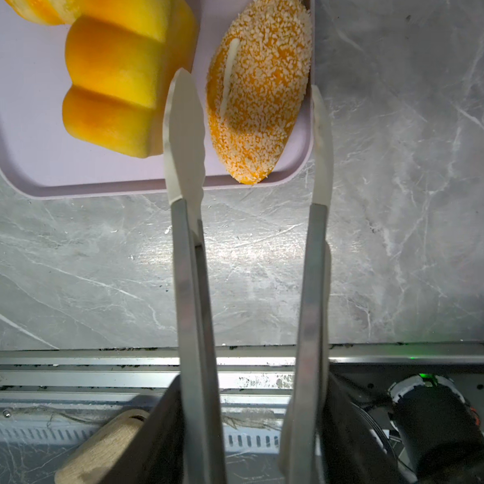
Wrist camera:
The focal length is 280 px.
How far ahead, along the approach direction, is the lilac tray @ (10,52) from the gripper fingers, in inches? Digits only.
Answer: 7.6
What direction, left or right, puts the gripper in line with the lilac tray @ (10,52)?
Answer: left
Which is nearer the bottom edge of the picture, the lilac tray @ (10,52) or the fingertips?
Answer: the fingertips
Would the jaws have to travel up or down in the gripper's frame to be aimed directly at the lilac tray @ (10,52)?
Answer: up
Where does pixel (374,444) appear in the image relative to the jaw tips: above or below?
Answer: below
